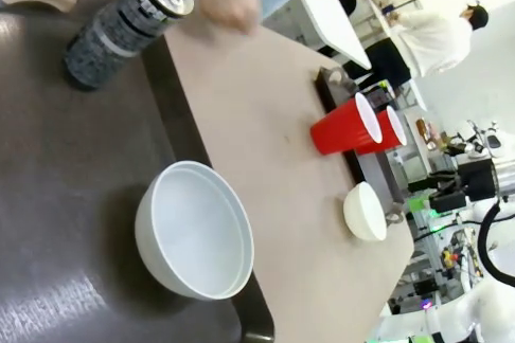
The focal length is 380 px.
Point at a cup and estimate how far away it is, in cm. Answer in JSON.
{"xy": [350, 127], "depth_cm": 64.8}
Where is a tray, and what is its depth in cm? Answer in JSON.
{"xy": [74, 342], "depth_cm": 21.4}
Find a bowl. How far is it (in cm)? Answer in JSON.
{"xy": [192, 226], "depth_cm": 33.6}
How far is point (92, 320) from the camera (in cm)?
23.2
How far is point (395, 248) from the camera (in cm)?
96.6
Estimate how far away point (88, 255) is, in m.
0.246
